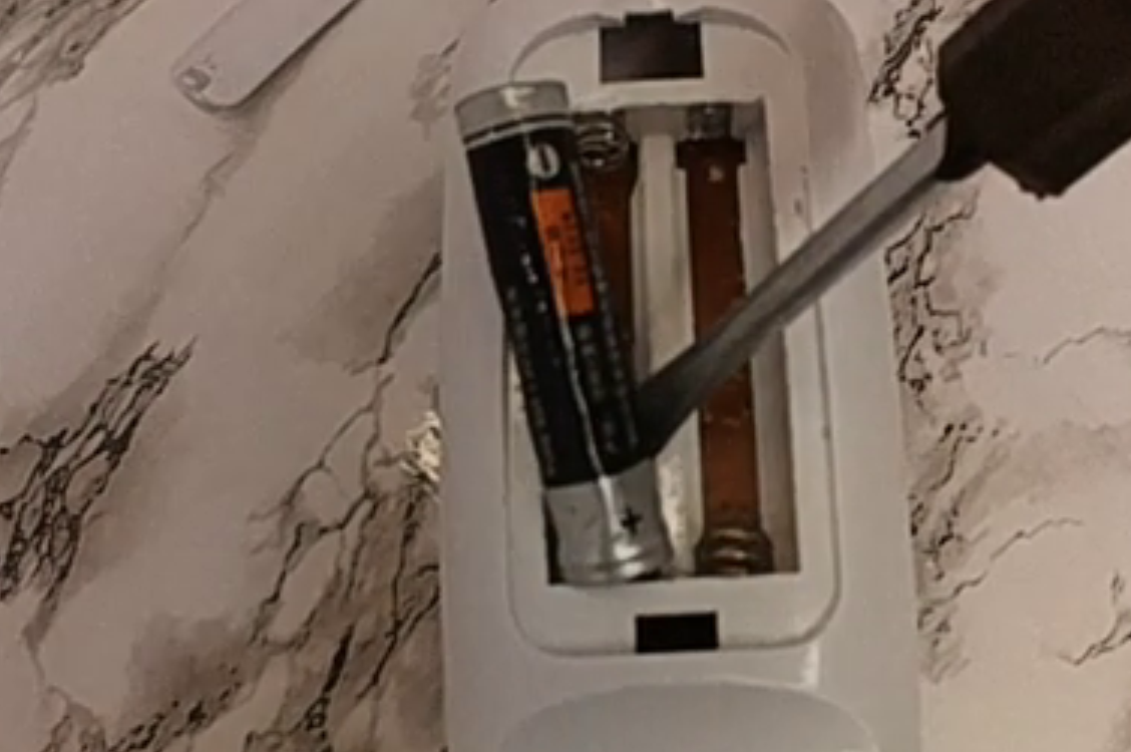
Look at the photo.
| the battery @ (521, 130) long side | 4.4 centimetres |
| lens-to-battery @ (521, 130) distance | 8.3 centimetres |
